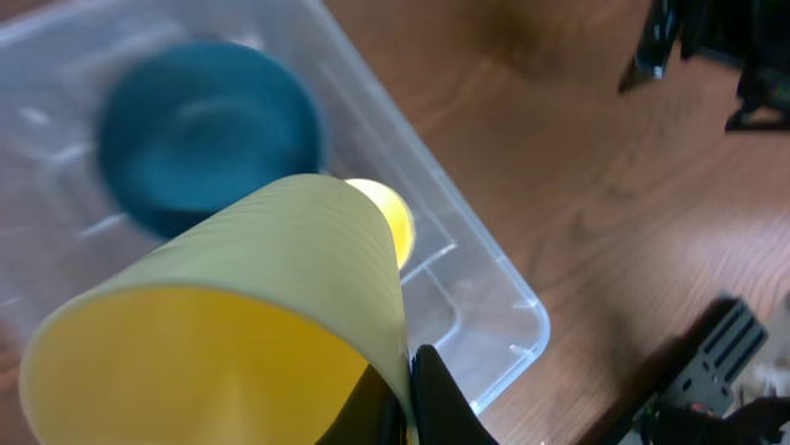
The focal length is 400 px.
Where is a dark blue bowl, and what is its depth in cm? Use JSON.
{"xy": [210, 125], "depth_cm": 37.1}
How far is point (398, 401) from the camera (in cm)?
6.8
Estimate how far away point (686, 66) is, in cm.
58.1
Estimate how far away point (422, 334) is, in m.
0.414
